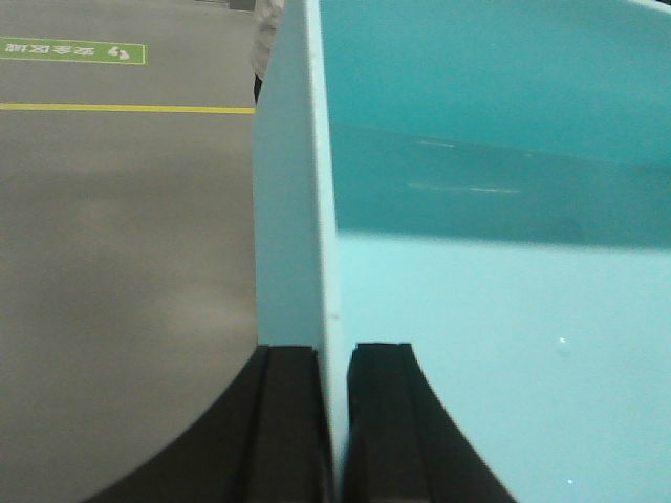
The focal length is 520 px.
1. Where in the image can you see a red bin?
I can't find the red bin in this picture.
2. depth from camera for the blue bin at (x=503, y=314)
Roughly is fine. Use a full sentence.
Along the camera's viewing axis, the blue bin at (x=503, y=314) is 10 in out.
3. Distance to the spot at pixel (x=506, y=320) exceeds distance to the spot at pixel (x=327, y=419) by how much? Roughly is fine. Use a full sentence.
The spot at pixel (x=506, y=320) is farther from the camera than the spot at pixel (x=327, y=419) by 6 in.
